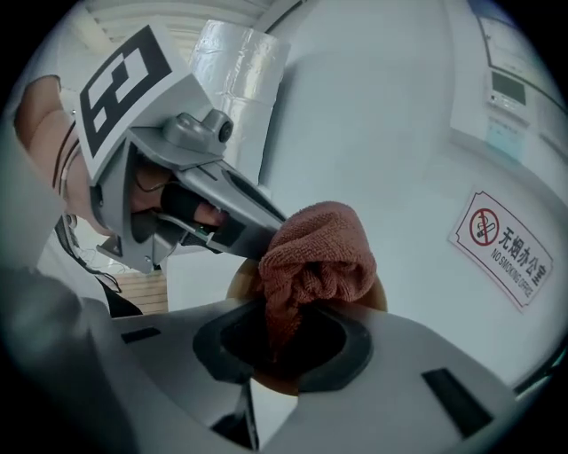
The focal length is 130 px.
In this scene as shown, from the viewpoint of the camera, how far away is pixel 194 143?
6.1 cm

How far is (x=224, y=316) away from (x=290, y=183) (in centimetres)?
48.6

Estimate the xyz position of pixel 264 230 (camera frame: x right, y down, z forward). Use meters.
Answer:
(-0.012, 0.002, 0.078)

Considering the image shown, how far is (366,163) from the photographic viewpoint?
0.277m

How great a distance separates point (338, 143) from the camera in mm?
326

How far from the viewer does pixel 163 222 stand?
7.2 centimetres

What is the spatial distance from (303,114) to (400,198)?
423 mm

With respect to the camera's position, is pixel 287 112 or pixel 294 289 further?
pixel 287 112

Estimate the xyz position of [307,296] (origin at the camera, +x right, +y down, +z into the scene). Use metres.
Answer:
(0.016, 0.049, 0.086)

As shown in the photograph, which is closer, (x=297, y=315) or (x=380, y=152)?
(x=297, y=315)

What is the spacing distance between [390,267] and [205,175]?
0.355 m

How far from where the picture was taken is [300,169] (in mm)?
451

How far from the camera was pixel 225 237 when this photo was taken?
0.235 ft

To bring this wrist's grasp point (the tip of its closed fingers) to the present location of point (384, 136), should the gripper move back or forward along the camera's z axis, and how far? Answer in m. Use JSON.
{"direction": "forward", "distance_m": 0.124}

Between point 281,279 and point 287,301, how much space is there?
18mm

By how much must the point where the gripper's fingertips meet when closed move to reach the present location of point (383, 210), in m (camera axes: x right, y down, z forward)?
(0.228, -0.088, 0.152)

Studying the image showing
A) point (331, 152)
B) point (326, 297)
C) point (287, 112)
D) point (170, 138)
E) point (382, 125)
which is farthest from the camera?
point (287, 112)

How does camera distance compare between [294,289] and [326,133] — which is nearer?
[294,289]

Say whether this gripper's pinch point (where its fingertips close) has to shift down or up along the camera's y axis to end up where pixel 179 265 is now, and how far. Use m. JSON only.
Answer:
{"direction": "down", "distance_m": 0.083}

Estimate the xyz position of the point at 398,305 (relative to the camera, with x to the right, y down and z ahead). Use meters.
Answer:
(0.259, 0.180, 0.223)

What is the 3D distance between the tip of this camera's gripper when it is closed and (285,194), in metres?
0.454

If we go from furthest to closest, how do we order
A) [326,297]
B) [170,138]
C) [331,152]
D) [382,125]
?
[331,152] → [382,125] → [326,297] → [170,138]

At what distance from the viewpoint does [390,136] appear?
0.221 meters

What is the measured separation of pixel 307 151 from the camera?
1.362ft

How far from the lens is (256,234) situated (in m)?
0.077

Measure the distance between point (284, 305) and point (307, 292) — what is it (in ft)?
0.061

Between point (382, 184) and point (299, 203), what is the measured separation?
0.889 ft
